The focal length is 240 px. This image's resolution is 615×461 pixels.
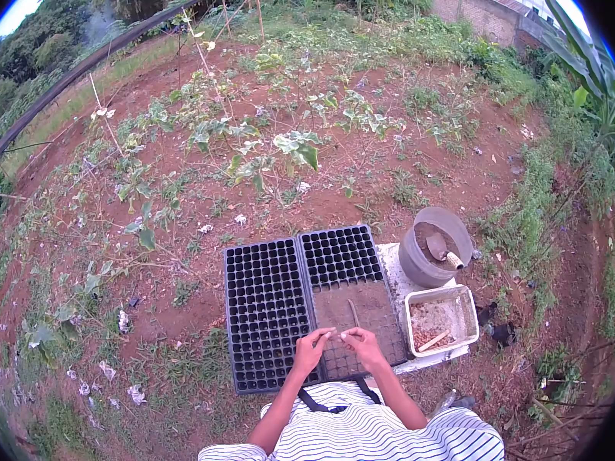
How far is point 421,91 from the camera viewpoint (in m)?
2.83

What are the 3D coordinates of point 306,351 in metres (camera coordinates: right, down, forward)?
(0.000, 0.287, 0.506)

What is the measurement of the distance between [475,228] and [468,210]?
10.44 inches

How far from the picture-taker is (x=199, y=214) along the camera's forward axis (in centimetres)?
187.0

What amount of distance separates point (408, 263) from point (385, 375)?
42.0 cm

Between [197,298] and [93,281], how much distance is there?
110.5 cm

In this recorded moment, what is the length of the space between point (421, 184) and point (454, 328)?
61.74 inches

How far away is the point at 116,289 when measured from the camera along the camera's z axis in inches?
61.07

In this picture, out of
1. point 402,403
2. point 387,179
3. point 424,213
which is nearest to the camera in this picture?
point 402,403

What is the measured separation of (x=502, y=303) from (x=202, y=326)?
2156 mm

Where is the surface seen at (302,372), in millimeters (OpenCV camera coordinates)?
(-8, 331, 478)

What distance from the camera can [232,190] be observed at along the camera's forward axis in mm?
1993

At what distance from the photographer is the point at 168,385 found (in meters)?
1.16

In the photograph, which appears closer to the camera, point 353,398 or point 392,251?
point 353,398

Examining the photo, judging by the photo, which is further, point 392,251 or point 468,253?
point 392,251

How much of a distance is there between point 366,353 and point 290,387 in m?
0.19

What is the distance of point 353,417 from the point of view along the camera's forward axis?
326mm

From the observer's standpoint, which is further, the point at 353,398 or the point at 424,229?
the point at 424,229

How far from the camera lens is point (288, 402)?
43.2 centimetres

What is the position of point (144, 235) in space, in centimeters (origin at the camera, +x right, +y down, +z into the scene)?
(-45.2, 1.4, 54.1)

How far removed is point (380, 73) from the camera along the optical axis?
10.403 ft

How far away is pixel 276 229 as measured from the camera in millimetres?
1695

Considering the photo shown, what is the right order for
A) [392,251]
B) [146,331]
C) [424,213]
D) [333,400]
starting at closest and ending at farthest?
[333,400] < [424,213] < [392,251] < [146,331]
